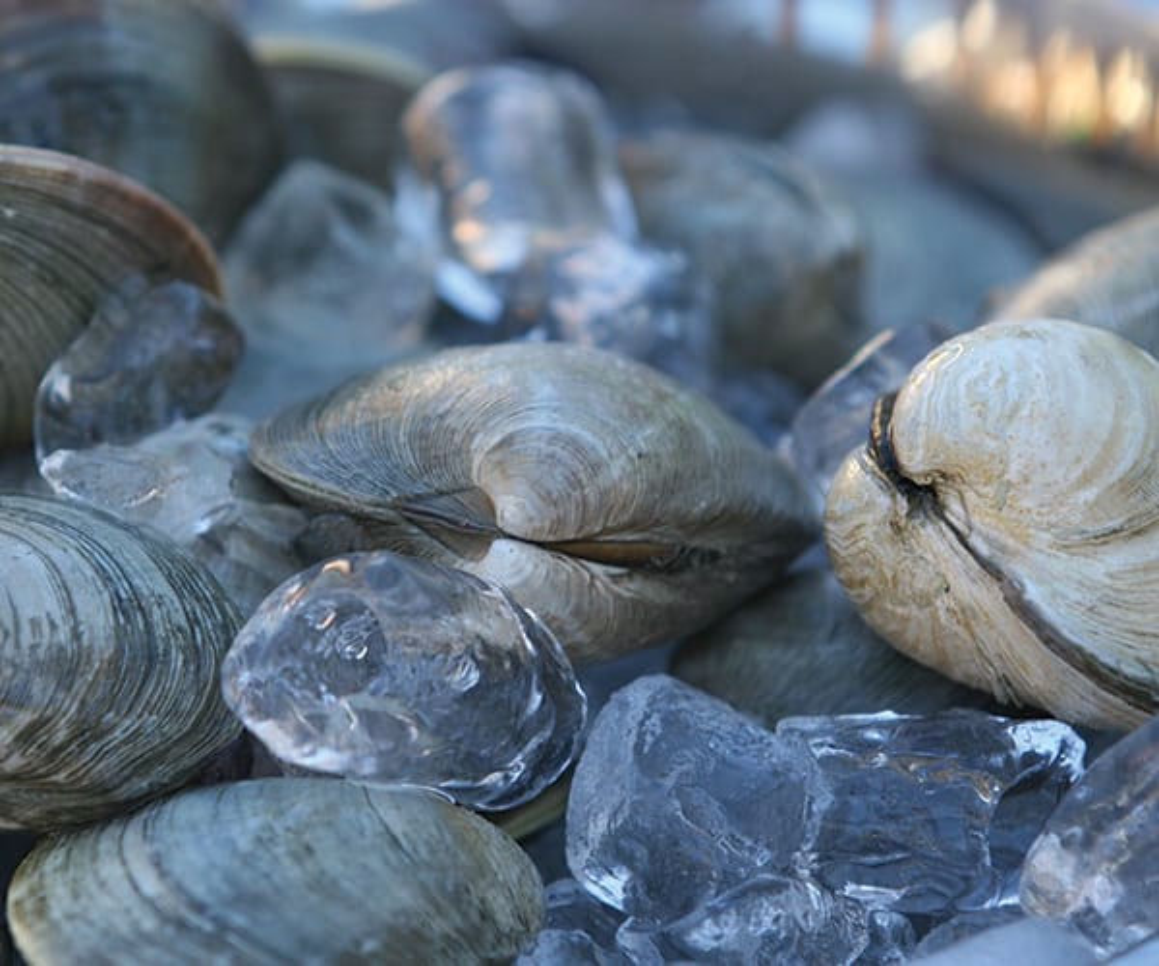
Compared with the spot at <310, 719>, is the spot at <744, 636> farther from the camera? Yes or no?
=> yes
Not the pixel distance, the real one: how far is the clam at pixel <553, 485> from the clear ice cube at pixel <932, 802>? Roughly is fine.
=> It comes to 58 millimetres.
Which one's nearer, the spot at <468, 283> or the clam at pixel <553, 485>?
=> The nearer one is the clam at pixel <553, 485>.
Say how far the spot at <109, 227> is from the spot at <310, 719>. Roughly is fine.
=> About 91 millimetres apart.
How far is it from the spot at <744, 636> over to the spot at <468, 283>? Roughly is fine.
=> Roughly 102 millimetres.
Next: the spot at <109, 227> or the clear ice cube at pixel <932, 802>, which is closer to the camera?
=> The closer one is the clear ice cube at pixel <932, 802>.
